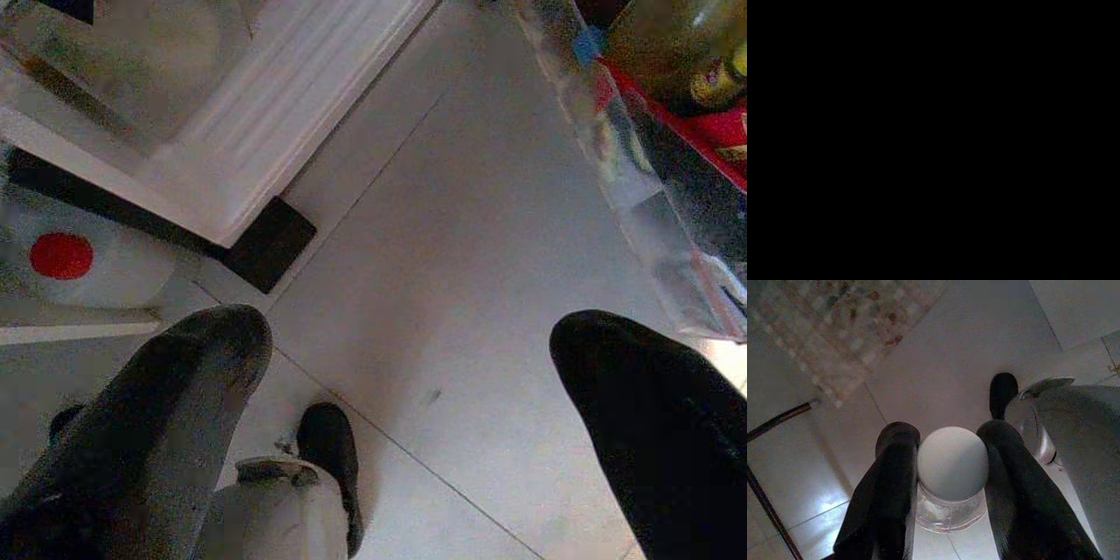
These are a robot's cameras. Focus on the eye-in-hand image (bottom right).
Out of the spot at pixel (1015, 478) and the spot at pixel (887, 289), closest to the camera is the spot at pixel (1015, 478).
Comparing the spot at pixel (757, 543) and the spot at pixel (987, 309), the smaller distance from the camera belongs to the spot at pixel (987, 309).
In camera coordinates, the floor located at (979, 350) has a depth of 61.3cm.
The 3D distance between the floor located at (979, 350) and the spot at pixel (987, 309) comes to 10.1cm.
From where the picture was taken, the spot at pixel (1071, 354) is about 59.3cm away.
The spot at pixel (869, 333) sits 64.4cm from the camera.
